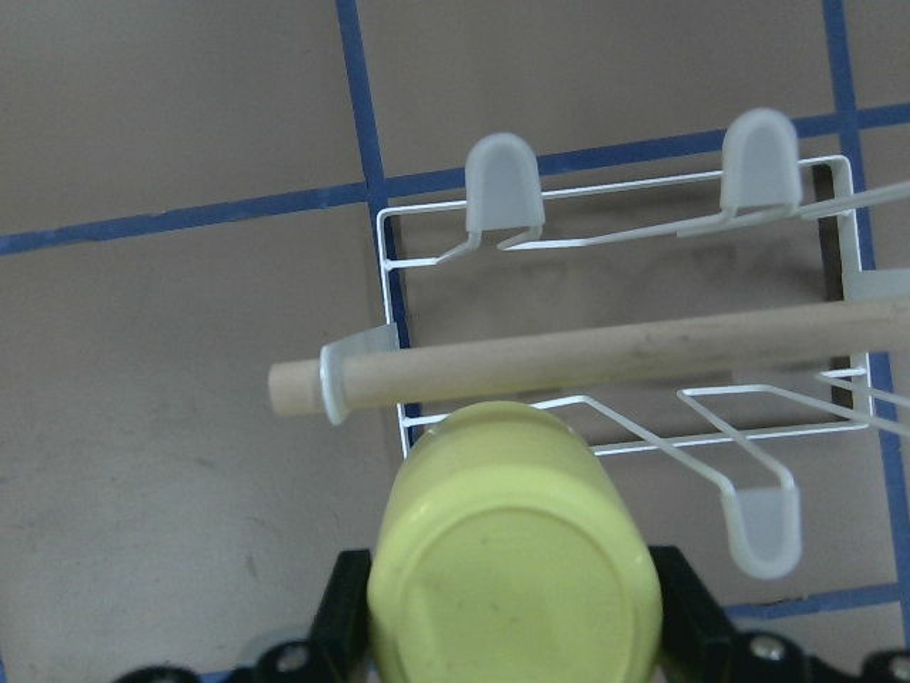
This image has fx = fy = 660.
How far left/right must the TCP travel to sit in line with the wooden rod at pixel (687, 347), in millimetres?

42 to the right

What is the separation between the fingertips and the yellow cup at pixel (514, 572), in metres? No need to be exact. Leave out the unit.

0.03

